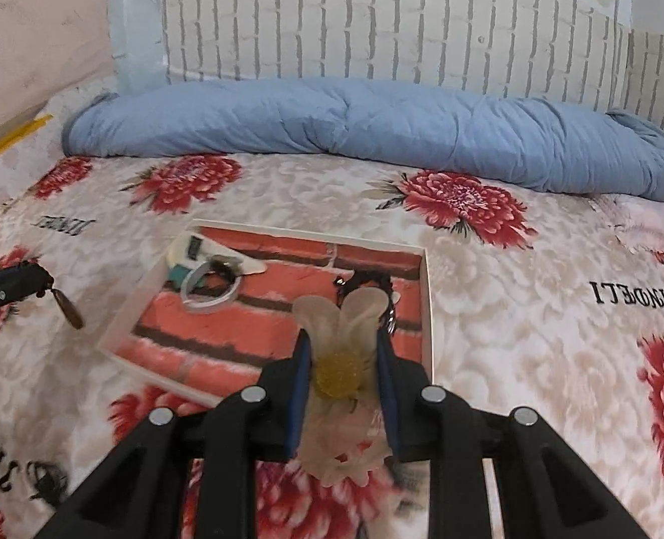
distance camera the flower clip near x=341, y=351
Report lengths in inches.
Approx. 4.4in.

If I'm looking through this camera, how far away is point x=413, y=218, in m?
Approx. 0.478m.

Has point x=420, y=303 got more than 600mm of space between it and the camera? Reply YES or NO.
NO.

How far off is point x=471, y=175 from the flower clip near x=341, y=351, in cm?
Approx. 64.0cm.

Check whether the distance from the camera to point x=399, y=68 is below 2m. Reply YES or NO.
YES.

